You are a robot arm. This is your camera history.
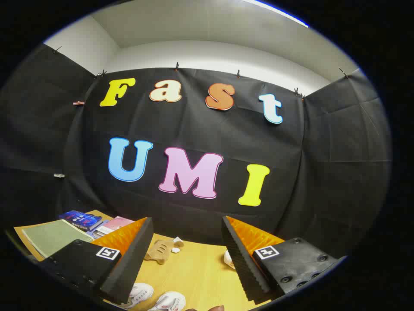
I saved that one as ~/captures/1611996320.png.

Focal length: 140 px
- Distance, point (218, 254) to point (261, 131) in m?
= 0.939
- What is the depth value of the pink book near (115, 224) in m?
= 0.546
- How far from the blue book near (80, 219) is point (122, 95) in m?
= 1.133
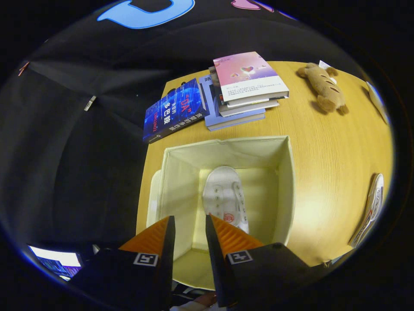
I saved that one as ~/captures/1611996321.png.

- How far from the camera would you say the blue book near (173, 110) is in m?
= 0.437
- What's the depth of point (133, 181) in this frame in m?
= 0.867
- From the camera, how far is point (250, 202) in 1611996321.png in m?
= 0.300
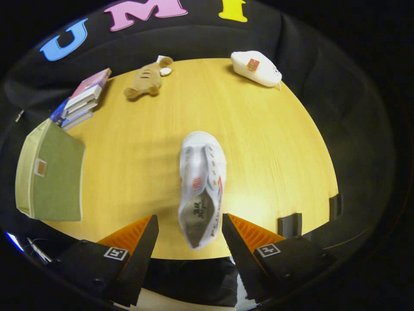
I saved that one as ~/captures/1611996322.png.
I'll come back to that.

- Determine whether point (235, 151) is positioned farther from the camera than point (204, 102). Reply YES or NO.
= NO.
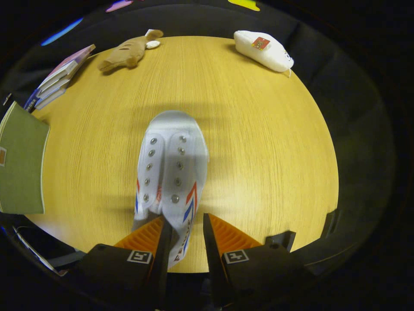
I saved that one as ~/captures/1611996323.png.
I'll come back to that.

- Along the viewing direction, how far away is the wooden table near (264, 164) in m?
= 0.227
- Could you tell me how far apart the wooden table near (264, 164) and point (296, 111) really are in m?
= 0.186
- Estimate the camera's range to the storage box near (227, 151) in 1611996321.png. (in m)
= 0.233
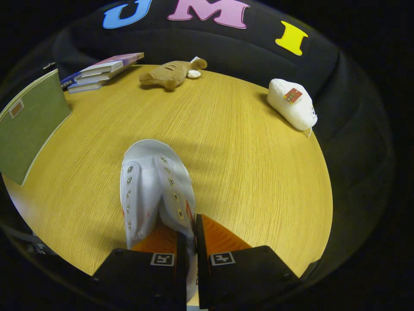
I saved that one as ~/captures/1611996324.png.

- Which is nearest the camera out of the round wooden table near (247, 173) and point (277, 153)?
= round wooden table near (247, 173)
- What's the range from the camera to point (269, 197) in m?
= 0.213
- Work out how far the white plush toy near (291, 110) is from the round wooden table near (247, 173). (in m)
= 0.272
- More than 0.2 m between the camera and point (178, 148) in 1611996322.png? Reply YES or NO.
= YES.
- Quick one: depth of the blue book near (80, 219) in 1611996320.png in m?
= 0.484
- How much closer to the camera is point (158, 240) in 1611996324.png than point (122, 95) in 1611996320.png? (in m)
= 0.870
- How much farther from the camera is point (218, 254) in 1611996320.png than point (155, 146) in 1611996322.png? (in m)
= 0.270
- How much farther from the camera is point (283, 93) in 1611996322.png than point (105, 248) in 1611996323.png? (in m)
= 0.357
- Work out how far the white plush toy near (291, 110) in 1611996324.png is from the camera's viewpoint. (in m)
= 0.335
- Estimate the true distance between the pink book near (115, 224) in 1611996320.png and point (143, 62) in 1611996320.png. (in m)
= 1.675
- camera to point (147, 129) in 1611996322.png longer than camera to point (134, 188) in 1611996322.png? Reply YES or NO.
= YES.
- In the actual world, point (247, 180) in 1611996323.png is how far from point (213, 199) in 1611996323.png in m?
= 0.064
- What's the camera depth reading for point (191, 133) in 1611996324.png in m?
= 0.263
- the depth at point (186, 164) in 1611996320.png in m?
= 0.875
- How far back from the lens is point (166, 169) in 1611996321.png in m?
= 0.232
